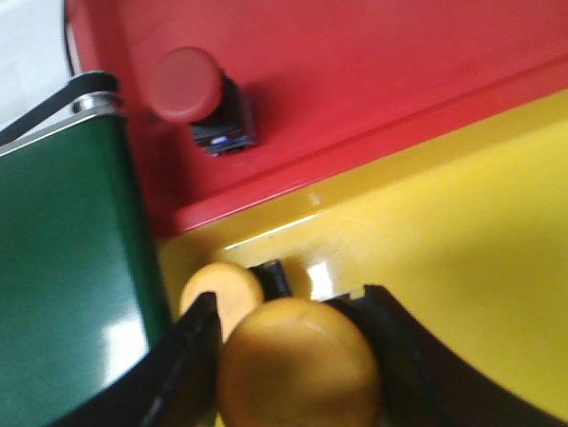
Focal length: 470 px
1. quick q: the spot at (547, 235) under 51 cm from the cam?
yes
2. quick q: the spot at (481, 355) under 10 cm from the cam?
no
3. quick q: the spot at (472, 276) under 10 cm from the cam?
no
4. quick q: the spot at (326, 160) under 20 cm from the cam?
no
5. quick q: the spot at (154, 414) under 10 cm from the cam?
yes
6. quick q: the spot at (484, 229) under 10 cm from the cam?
no
